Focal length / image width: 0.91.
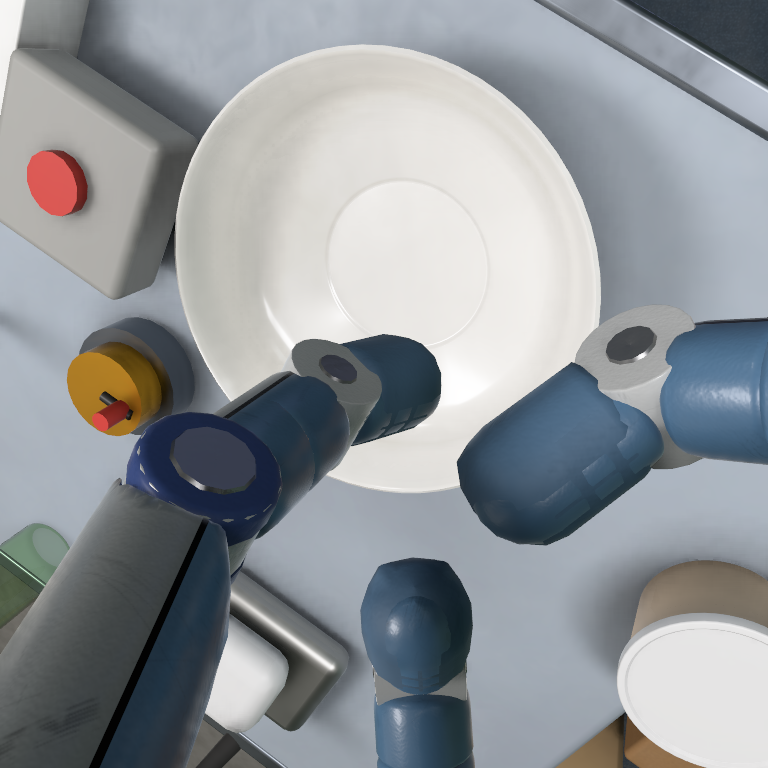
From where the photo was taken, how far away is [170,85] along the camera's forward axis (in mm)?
515

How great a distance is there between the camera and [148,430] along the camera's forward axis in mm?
83

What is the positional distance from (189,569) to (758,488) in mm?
487

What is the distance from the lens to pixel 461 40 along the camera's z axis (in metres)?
0.432

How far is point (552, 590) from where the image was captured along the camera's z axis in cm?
56.4

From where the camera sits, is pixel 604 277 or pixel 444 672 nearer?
pixel 444 672

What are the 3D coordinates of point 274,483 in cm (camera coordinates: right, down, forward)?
(-1.3, 1.2, 8.5)

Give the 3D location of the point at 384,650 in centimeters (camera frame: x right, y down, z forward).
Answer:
(0.0, 4.1, 10.8)

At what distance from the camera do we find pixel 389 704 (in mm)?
124

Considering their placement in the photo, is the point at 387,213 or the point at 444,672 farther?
the point at 387,213

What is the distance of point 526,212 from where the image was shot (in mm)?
435

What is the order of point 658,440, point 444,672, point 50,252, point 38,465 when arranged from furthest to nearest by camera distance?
point 38,465 > point 50,252 > point 444,672 > point 658,440

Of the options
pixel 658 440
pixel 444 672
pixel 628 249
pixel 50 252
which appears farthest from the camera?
pixel 50 252

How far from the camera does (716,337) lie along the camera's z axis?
0.083 meters

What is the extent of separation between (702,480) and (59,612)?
0.490m

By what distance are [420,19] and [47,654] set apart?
0.455 metres

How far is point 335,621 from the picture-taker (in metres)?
0.668

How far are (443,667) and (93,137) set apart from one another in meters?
0.461

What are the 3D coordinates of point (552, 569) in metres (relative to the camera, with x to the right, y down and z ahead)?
(0.134, 0.147, 0.556)

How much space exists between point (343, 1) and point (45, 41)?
22.0cm

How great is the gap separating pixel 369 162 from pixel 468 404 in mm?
179

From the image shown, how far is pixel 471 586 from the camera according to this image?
0.592 metres

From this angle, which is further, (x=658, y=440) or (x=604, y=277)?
(x=604, y=277)
